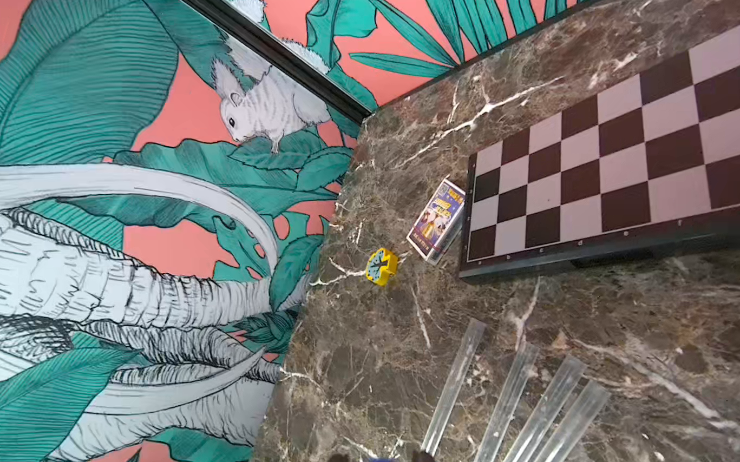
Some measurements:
Q1. Compute the depth of the spot at column 246, row 296 in camera coordinates. A rough figure will do.
A1. 0.70 metres.

Q2. I'd like to know how much farther the spot at column 311, row 235 is than the spot at column 701, row 170 from where the camera is. A rough figure will do.
A2. 0.54 metres.

Q3. What's farther from the viewpoint: the spot at column 581, row 208 or the spot at column 260, row 82?
A3. The spot at column 260, row 82.

Q4. Is the spot at column 281, row 343 nearer than 1.2 metres to the camera or not? Write 1 for yes and 0 for no.
A4. 1

Q5. Give an estimate of the distance between the spot at column 311, row 235 and the spot at column 246, row 296. A rough figure will do.
A5. 0.18 metres.

Q6. What is the distance between the spot at column 260, row 82 and the spot at column 701, row 170, measured point to point? A rough figure will do.
A6. 0.70 metres.

Q7. Need depth of the spot at column 701, row 461 from the camera. A rough figure will do.
A7. 0.20 metres.

Q8. Judging from the image, how far is the spot at column 701, row 461 from the spot at column 581, row 208? A rough figure will do.
A8. 0.17 metres.

